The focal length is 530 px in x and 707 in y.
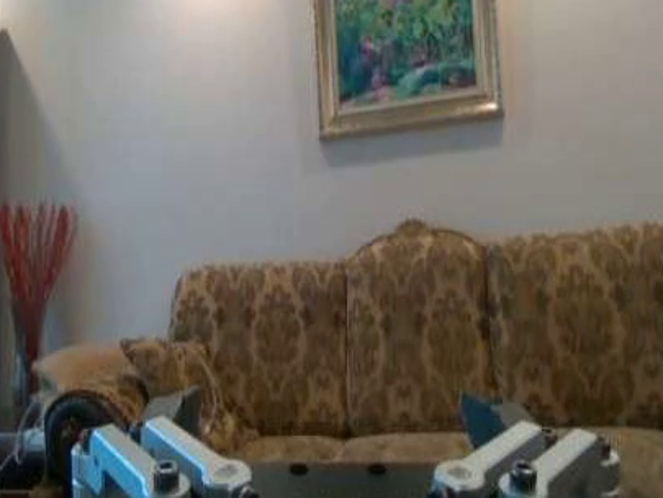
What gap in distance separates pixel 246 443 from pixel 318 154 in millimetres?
1027

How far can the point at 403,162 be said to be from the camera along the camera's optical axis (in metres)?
2.37

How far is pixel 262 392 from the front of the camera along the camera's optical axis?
2.05 m

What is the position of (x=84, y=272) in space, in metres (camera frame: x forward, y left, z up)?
(2.619, 1.252, -0.090)

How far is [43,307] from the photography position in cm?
252.9

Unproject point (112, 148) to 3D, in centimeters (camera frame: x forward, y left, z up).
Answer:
(262.9, 111.6, 38.4)

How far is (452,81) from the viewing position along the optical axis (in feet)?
7.67

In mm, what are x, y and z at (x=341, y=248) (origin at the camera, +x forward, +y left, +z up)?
(2401, -39, 4)

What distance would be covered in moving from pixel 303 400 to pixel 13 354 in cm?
171.4

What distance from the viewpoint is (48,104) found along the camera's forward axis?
2.71 metres

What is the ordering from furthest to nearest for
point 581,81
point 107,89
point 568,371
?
point 107,89 > point 581,81 > point 568,371

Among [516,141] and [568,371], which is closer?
[568,371]

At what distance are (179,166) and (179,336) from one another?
0.70m

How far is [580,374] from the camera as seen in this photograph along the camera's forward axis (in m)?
1.84

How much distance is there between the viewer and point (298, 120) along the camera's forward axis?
2.46 meters

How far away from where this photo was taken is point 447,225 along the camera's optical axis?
232.5cm

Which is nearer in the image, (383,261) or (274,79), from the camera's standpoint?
(383,261)

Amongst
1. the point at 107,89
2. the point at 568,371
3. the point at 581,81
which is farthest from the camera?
the point at 107,89

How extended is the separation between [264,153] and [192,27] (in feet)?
2.02

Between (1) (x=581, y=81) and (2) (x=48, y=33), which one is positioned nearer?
(1) (x=581, y=81)

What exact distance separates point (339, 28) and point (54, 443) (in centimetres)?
170.6

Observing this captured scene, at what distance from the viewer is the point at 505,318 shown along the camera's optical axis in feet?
6.39

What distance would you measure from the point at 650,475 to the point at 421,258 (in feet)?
3.05
